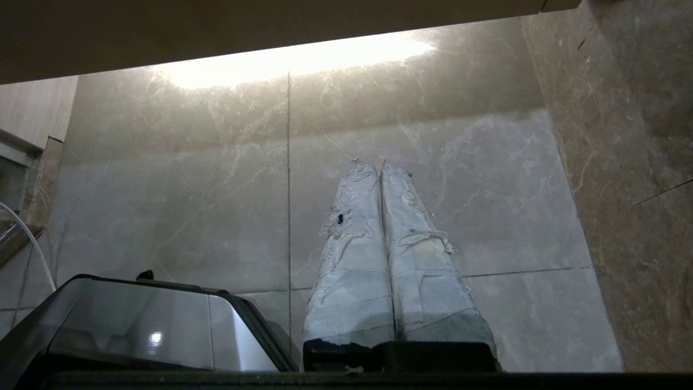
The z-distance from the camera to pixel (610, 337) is 0.584 m.
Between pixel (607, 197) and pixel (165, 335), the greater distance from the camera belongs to pixel (607, 197).
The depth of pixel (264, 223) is 0.714 m.
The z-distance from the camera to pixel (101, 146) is 0.821 m.
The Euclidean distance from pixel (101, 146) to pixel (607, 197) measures 1.052 m.
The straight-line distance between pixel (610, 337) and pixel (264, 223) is 0.656 m.
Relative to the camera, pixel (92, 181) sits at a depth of 0.793 m.
